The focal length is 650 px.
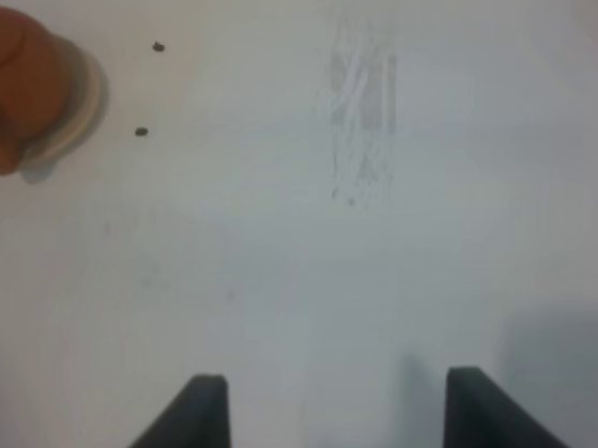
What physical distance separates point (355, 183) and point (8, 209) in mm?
211

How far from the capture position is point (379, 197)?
40.0 cm

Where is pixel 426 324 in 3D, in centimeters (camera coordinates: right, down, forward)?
(7.1, 5.6, 36.1)

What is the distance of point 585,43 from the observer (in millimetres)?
457

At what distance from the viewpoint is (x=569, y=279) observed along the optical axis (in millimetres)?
372

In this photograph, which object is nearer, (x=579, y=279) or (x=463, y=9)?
(x=579, y=279)

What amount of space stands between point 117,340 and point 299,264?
109 mm

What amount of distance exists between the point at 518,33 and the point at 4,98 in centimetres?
33.7

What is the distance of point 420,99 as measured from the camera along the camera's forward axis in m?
0.435

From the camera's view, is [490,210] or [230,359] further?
[490,210]

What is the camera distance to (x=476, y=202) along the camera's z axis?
397 mm

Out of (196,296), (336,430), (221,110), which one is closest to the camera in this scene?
(336,430)

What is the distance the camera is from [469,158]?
0.413 m

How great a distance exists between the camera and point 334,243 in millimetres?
385

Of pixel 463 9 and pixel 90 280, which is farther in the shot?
pixel 463 9

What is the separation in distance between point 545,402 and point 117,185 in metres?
0.276

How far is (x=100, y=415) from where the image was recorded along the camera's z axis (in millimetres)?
104

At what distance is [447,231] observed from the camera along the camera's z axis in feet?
1.273

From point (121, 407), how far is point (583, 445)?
76mm

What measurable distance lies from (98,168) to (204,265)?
0.098 metres

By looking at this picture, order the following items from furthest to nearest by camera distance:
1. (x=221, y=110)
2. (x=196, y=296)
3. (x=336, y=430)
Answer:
(x=221, y=110), (x=196, y=296), (x=336, y=430)

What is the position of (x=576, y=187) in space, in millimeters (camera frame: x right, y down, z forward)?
(170, -22, 401)

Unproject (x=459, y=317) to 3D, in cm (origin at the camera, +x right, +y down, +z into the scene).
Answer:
(9.0, 5.2, 36.3)
